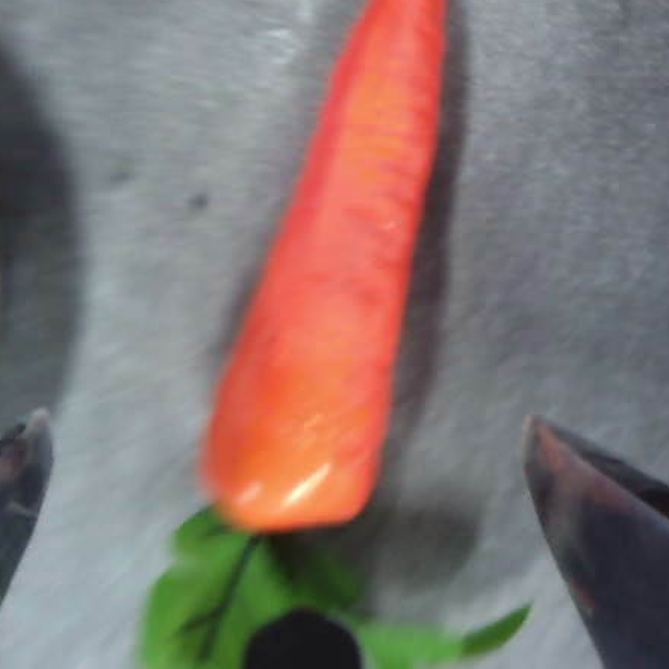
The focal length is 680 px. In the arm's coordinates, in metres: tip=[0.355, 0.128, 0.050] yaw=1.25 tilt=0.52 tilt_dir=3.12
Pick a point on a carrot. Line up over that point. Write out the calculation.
Carrot: pixel (335, 292)
Spot straight below the gripper: (294, 434)
Error right in the picture ≈ 0.007 m
Error up in the picture ≈ 0.030 m
Picture right, in the arm's axes = (cos(yaw), sin(yaw)) = (cos(1.25), sin(1.25)) = (0.315, 0.949)
Picture up, in the arm's axes = (-sin(yaw), cos(yaw)) = (-0.949, 0.315)
Move = error right × picture right + error up × picture up = 0.007 × (0.315, 0.949) + 0.030 × (-0.949, 0.315) = (-0.026, 0.016) m
Target = tip + move = (0.355, 0.128) + (-0.026, 0.016) = (0.329, 0.144) m
Length of the move = √((-0.026)² + 0.016²) = 0.031 m
Lined up already (within 0.02 m)? 0.031 ≥ 0.02, so no
